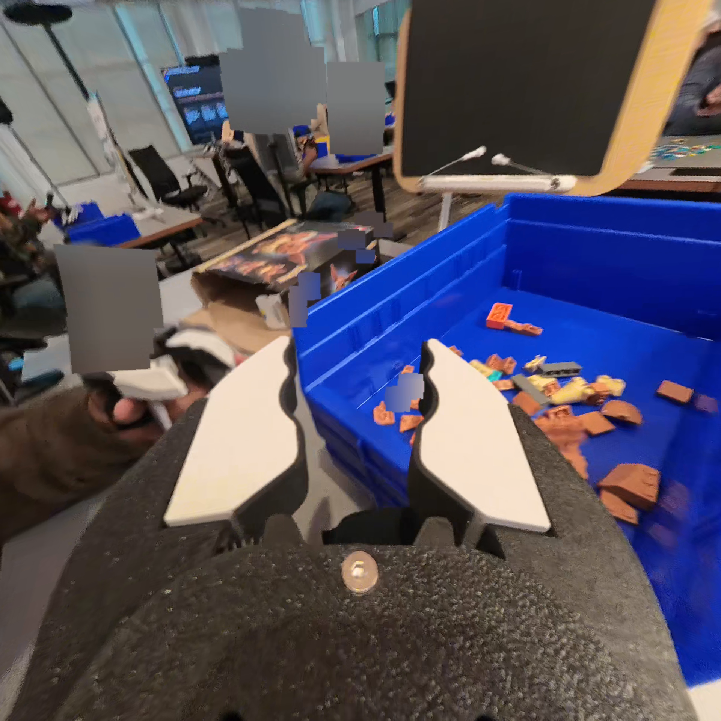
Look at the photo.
Q: What's the z-distance of point column 653, row 424 from the camera? Measure in m.
A: About 0.21 metres
Q: What's the camera's distance to point column 619, row 126? Measure in m.
A: About 0.32 metres
Q: Could you estimate how far point column 4, row 290 is from the camera? Measure in m.
A: About 1.20 metres
Q: distance camera point column 581, row 514
Measure in m.
A: About 0.06 metres
Q: Point column 212, row 385: less than 0.4 metres from camera?
A: Yes
Q: Can you tell how far point column 486, row 121 is from the camera? Measure in m.
A: About 0.40 metres
Q: How much distance separates the camera from point column 527, row 160? Measure in m.
A: About 0.39 metres
Q: Q: distance between point column 581, row 514 and point column 4, row 290? Measure in m.
A: About 1.88 metres
